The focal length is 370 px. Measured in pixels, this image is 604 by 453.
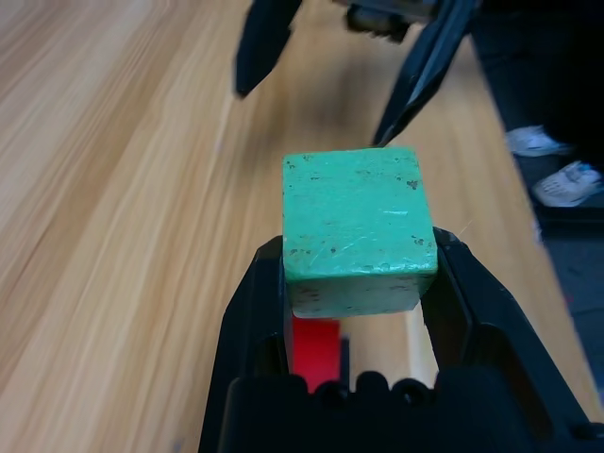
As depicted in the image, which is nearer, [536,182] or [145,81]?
[145,81]

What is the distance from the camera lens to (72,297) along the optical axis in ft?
0.757

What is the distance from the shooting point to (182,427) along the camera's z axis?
0.185m

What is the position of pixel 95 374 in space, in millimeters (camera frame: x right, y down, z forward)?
(-114, 81, 202)

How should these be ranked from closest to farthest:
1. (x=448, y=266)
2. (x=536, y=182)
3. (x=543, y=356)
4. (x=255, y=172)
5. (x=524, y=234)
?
(x=543, y=356)
(x=448, y=266)
(x=524, y=234)
(x=255, y=172)
(x=536, y=182)

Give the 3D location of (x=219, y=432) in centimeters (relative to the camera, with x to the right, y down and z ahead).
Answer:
(-1.4, 3.5, 6.3)

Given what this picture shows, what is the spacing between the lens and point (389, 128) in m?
0.157

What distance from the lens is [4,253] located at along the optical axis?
0.253m

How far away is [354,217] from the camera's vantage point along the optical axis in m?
0.099

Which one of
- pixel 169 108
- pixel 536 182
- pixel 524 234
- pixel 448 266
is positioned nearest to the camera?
pixel 448 266

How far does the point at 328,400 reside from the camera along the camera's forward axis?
62mm

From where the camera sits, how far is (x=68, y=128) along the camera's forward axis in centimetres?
32.8

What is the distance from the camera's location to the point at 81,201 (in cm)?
27.7

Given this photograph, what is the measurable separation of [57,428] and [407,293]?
0.195 meters

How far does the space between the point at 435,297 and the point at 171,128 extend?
0.286 metres

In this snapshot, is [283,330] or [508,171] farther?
[508,171]

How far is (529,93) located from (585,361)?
1374mm

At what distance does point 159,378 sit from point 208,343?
31 mm

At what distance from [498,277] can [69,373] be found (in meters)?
0.254

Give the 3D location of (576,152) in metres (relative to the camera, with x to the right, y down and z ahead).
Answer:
(0.854, -0.232, 1.155)

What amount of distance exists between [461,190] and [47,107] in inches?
14.71

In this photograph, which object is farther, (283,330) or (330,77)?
(330,77)

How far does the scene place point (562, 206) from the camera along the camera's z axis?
1084 mm
